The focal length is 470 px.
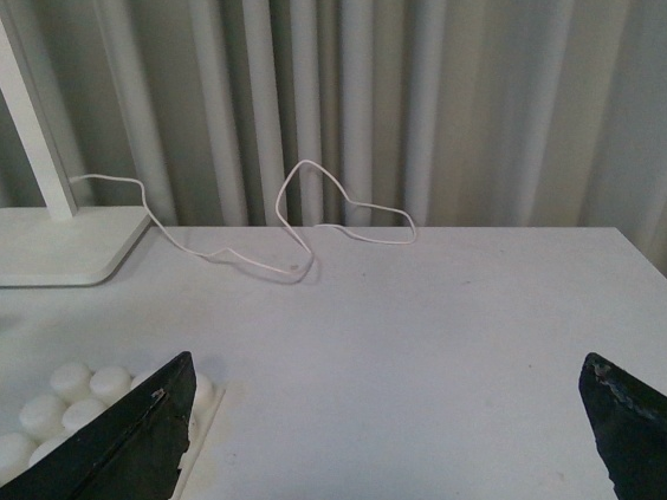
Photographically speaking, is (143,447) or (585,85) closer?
(143,447)

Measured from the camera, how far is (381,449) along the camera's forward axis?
31.4 cm

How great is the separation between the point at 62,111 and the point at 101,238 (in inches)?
6.64

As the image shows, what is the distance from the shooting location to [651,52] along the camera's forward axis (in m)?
0.512

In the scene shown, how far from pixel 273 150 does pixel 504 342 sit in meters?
0.339

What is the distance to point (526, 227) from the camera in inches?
23.04

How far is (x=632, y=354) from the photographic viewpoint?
0.386 meters

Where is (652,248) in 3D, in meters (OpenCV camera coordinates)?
(0.402, -0.001, 0.583)

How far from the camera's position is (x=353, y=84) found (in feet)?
1.725

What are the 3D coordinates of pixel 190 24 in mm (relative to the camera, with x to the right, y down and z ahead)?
(-161, -255, 535)

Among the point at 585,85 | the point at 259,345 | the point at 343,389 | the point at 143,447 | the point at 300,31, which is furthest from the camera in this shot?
the point at 585,85

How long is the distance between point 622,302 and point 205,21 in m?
0.517

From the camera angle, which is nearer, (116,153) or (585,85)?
(585,85)

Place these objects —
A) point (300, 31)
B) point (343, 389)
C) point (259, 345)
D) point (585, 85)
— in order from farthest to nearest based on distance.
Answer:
point (585, 85), point (300, 31), point (259, 345), point (343, 389)

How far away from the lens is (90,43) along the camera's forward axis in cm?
55.6

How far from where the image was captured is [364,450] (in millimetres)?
314

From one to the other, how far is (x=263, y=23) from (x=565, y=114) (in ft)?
1.183

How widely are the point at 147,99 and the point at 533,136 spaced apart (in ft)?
1.501

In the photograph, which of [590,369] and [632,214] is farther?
[632,214]

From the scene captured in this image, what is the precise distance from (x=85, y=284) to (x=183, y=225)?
0.660ft

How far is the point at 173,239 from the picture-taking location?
1.877ft

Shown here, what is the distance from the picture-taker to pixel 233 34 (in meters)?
0.536

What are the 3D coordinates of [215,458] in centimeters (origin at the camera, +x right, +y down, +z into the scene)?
(-7.9, 13.9, 31.2)
